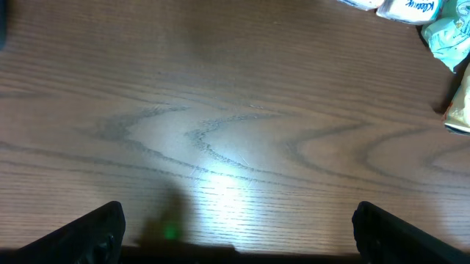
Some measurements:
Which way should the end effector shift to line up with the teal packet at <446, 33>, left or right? Hmm, right.
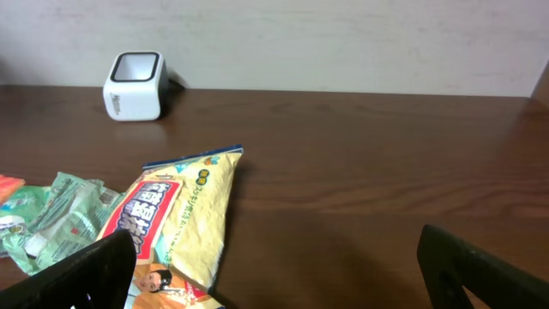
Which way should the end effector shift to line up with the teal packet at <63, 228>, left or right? Hmm, left.
